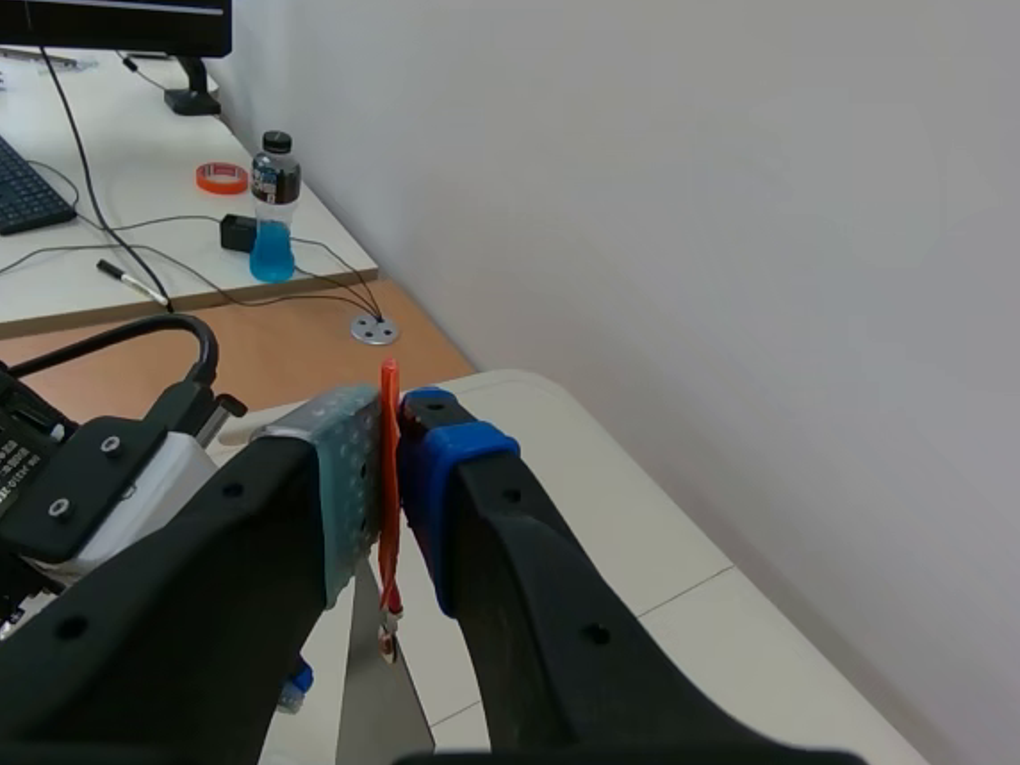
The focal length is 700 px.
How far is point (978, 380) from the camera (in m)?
0.510
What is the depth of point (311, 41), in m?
1.217
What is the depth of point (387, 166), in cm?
110.6
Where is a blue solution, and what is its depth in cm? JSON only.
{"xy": [273, 259], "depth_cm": 106.8}
